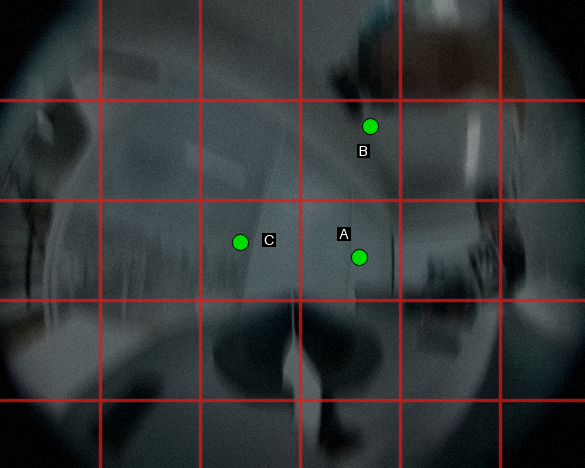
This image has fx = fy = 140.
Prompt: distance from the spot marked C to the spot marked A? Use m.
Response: about 1.51 m

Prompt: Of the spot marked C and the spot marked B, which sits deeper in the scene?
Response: the spot marked B

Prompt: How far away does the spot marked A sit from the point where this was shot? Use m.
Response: about 1.68 m

